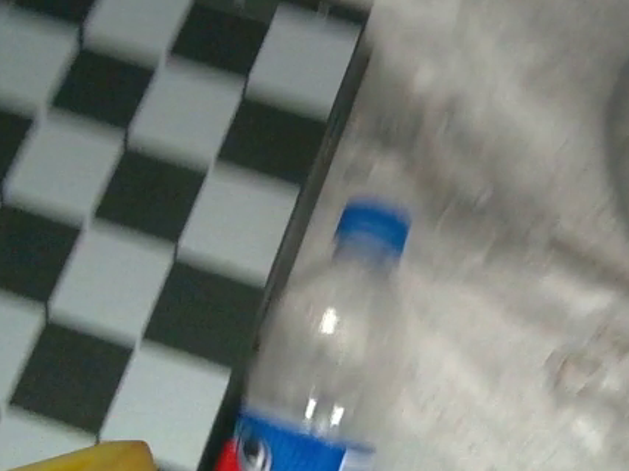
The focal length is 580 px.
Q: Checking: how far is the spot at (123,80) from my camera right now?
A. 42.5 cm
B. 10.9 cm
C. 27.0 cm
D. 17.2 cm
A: C
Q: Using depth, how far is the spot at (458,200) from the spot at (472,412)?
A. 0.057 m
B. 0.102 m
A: B
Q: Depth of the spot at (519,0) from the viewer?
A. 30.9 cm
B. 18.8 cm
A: A
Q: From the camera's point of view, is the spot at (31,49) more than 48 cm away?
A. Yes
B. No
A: B
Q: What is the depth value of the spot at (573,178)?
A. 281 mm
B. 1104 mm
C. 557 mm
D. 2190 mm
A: A
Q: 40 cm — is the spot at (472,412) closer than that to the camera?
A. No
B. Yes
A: B
